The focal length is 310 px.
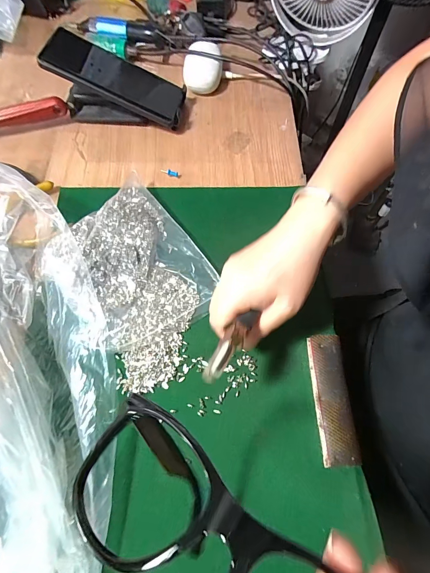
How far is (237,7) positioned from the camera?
1.908ft

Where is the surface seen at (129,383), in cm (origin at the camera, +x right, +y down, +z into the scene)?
(-8.0, 9.4, 29.3)

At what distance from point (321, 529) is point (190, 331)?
0.205 meters

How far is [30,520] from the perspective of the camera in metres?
0.231

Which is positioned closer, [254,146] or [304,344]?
[304,344]

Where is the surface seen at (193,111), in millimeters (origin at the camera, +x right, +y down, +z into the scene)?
(-28, -252, 462)

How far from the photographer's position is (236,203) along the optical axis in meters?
0.389

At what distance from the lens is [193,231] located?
0.370 m

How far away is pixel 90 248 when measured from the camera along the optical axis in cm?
32.8

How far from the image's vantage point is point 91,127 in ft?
1.481

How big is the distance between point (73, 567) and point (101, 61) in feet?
1.789

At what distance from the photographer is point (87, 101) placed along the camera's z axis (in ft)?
1.478

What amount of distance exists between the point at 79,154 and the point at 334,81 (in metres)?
1.178

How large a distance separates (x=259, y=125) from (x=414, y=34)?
3.380 feet

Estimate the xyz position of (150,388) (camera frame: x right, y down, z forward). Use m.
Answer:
(-0.059, 0.098, 0.290)

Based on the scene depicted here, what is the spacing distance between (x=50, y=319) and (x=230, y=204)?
0.237 meters

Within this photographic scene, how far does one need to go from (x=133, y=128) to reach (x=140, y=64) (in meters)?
0.147

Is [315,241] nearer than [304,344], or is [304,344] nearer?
[315,241]

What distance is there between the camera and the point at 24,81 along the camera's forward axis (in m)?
0.493

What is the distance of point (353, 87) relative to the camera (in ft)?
3.560

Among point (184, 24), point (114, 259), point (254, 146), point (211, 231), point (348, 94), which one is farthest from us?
point (348, 94)

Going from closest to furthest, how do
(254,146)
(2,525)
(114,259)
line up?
1. (2,525)
2. (114,259)
3. (254,146)
